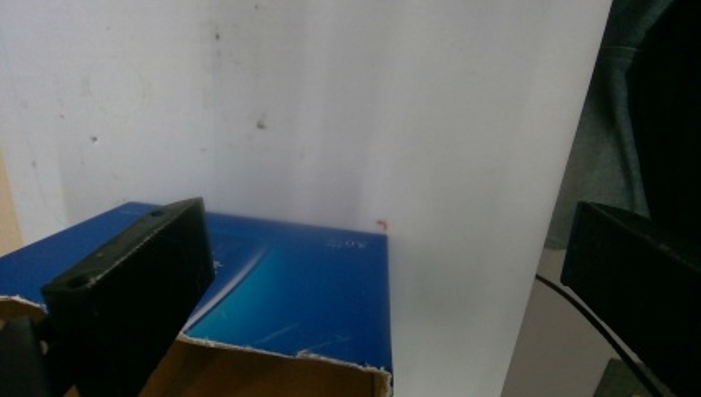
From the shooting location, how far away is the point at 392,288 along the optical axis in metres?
0.336

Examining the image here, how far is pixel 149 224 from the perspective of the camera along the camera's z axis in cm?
7.5

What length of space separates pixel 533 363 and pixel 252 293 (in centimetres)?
114.8

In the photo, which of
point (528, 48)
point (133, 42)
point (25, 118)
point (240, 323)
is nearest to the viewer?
point (240, 323)

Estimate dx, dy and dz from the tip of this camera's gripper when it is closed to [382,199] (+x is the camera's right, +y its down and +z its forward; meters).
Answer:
(0.019, -0.005, 0.198)

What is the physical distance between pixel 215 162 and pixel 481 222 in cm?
23.8

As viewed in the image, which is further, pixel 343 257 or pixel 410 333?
pixel 410 333

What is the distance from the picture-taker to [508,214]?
306 millimetres

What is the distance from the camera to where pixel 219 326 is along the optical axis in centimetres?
18.3

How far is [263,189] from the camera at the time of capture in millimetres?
317

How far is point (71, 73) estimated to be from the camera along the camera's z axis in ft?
0.981

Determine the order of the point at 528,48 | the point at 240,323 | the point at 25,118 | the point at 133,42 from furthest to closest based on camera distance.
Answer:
the point at 25,118, the point at 133,42, the point at 528,48, the point at 240,323

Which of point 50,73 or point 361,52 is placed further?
point 50,73

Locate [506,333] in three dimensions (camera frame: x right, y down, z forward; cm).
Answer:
(15.2, 13.1, 34.3)

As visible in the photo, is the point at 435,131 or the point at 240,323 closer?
the point at 240,323

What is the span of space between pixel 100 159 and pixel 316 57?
21.8cm

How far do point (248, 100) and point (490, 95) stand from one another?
193 millimetres

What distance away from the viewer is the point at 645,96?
342 millimetres

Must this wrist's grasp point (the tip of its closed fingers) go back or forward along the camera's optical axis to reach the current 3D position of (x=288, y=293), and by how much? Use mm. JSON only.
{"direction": "forward", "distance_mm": 106}

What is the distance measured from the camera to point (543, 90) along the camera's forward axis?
273 millimetres

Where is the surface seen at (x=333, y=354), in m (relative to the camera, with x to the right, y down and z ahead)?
(-0.008, 0.076, 0.174)

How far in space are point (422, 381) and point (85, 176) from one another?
0.383 metres

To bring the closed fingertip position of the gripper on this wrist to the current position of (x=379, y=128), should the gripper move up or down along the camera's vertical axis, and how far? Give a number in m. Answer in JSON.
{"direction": "up", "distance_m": 0.063}

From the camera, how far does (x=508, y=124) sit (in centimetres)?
28.3

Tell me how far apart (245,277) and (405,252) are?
0.151m

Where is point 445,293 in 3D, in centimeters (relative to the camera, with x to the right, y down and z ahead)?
(9.0, 9.0, 33.4)

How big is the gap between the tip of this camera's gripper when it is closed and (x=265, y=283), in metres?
0.139
